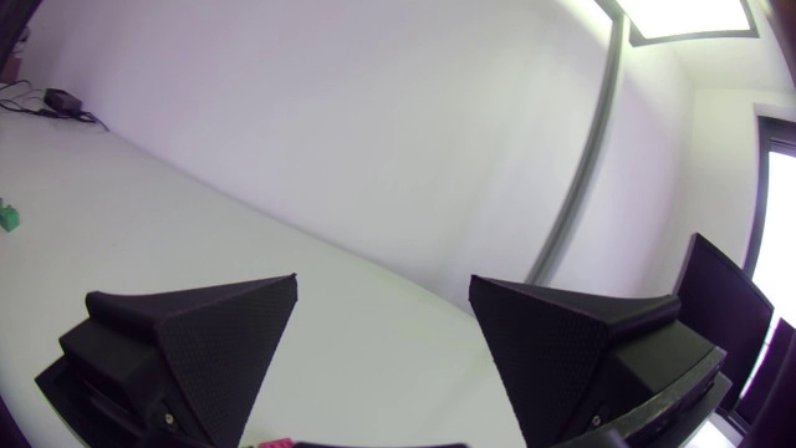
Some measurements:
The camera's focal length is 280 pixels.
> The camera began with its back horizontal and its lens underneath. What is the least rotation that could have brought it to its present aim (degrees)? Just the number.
81
